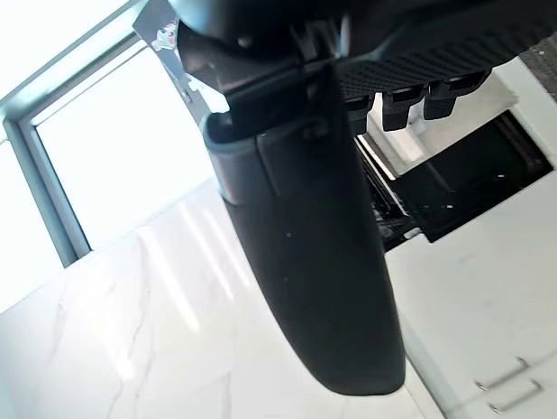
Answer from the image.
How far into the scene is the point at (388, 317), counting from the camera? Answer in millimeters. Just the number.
62
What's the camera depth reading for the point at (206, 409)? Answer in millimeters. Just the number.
1016
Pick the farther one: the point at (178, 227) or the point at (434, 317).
point at (178, 227)
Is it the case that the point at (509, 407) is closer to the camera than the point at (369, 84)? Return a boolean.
false
